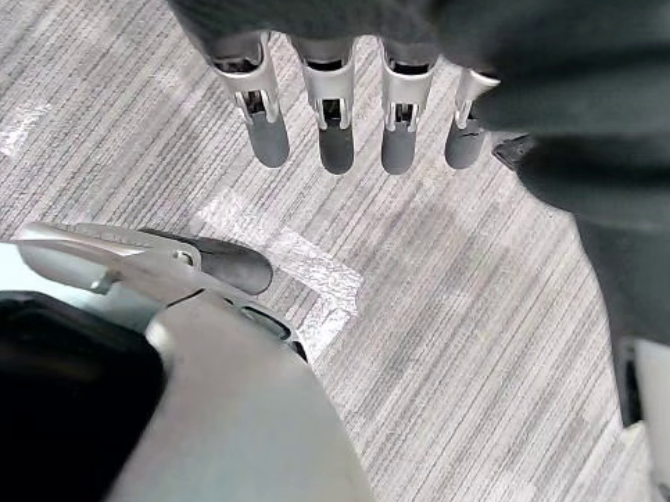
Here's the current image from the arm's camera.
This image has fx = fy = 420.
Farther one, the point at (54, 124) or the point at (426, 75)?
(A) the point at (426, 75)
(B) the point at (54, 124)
(B)
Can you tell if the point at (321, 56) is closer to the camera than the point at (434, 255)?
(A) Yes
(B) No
(A)
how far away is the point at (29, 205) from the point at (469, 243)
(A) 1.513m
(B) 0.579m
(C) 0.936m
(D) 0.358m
(B)
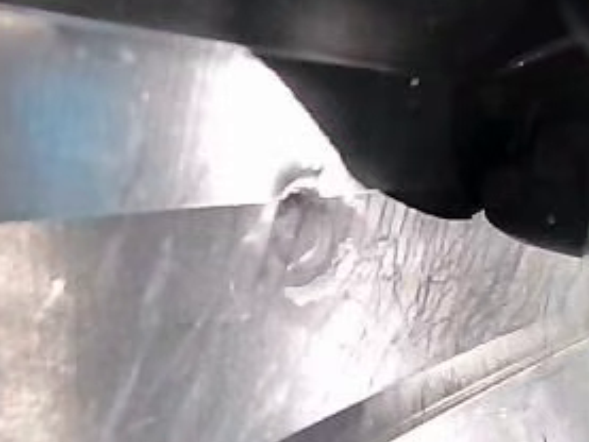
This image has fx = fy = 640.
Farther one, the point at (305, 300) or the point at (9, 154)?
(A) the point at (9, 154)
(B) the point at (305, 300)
(B)
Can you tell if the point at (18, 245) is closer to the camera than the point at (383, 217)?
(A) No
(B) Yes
(B)
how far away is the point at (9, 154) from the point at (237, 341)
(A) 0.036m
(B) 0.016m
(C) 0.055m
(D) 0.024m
(A)
